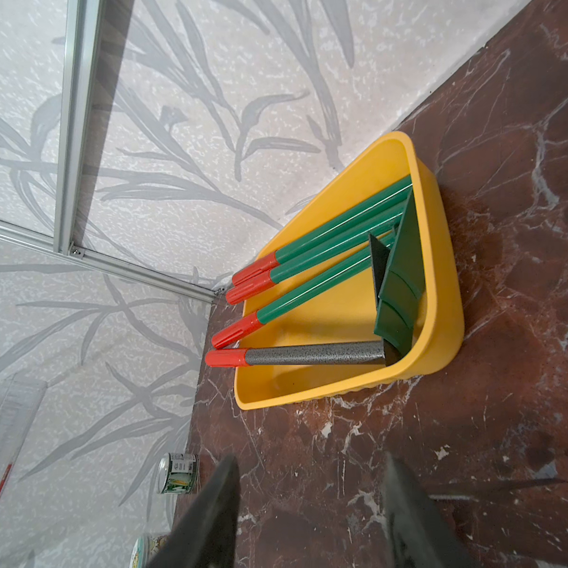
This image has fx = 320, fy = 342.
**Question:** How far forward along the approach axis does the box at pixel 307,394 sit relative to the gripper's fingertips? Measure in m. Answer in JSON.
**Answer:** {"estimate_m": 0.187}

